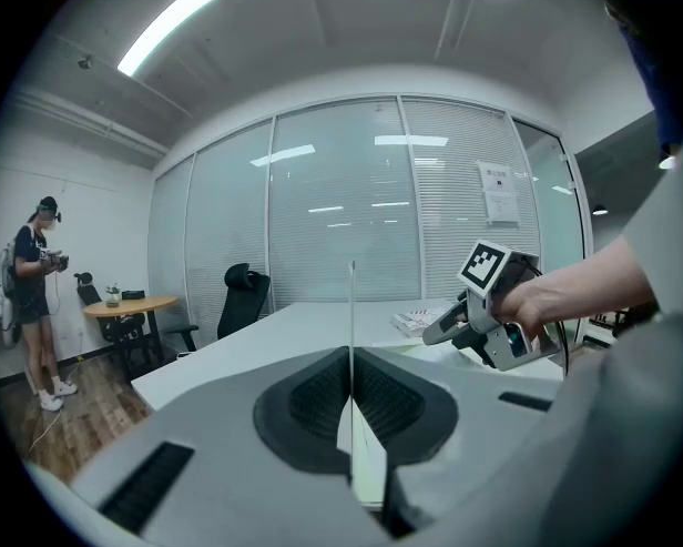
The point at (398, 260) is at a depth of 1.045m.
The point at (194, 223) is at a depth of 1.332m.
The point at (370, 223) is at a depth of 1.059m.
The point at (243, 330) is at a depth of 0.646m.
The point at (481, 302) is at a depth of 0.162m.
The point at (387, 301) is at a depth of 1.054m.
